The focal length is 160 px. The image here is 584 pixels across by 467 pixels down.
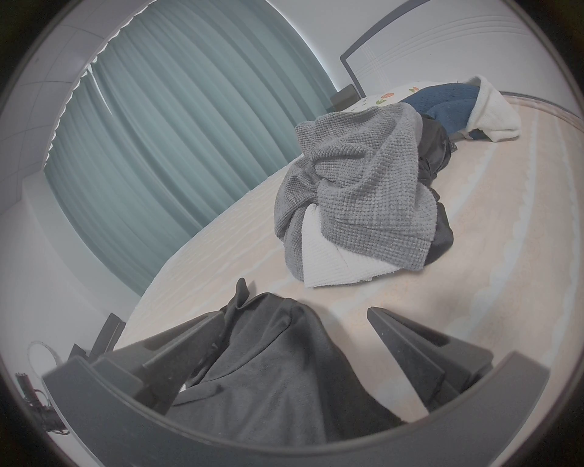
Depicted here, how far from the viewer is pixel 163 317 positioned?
1.100ft

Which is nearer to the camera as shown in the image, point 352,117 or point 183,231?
point 352,117

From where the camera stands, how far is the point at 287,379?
92 millimetres

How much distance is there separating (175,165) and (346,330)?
1526 millimetres

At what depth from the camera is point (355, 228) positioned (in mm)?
102

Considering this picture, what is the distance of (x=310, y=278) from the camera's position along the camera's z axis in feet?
0.492

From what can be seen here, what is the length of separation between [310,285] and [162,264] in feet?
6.563

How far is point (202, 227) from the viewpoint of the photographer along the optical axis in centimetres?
134.6

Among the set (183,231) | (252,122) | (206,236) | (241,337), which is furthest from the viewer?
(183,231)

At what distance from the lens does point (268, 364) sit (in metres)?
0.110

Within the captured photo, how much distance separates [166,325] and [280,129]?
4.511ft

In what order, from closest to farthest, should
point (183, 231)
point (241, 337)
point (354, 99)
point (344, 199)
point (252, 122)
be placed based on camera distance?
point (344, 199), point (241, 337), point (354, 99), point (252, 122), point (183, 231)

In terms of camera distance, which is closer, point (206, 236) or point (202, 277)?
point (202, 277)

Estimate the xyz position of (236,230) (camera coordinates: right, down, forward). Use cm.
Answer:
(-18.1, -1.2, 49.8)

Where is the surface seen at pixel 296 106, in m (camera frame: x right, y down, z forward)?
(0.034, -1.043, 1.077)

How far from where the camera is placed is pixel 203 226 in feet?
4.418

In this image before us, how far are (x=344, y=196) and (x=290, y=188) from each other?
121mm

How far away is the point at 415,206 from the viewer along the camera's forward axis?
0.095 metres

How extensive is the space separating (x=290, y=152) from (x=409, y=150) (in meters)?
1.301

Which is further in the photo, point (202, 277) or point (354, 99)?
point (354, 99)

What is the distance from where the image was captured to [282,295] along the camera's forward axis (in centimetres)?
18.1

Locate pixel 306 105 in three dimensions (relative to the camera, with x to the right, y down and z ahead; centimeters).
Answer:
(12.5, -107.4, 109.9)

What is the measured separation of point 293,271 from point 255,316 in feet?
0.217
